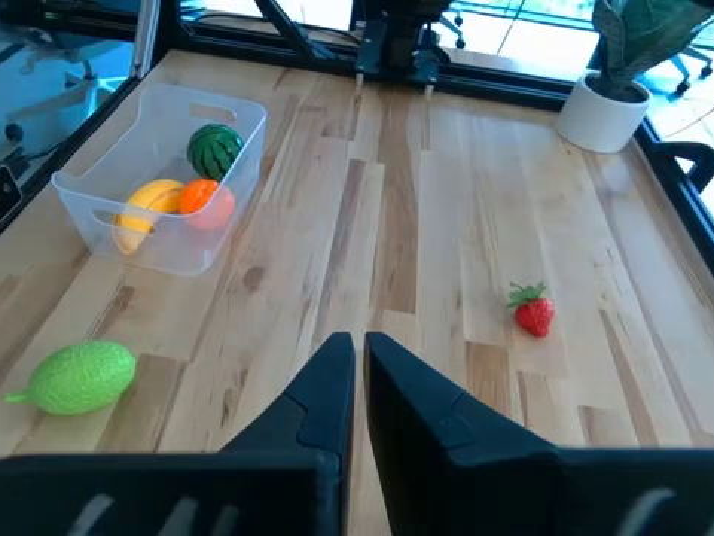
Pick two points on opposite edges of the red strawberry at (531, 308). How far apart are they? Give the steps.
Physical size ~ 4.2 cm
Edge pixels: (531, 286), (531, 332)
Apparent size = 332 - 286 = 46 px
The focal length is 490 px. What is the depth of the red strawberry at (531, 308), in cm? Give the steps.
Distance = focal length * physical size / apparent size = 490 * 4.2 / 46 = 44.7 cm
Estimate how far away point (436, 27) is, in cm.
77.4
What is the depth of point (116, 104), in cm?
62.4
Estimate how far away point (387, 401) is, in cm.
8.2
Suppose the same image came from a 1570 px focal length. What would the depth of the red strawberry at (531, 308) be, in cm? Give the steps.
Distance = focal length * physical size / apparent size = 1570 * 4.2 / 46 = 143.3 cm
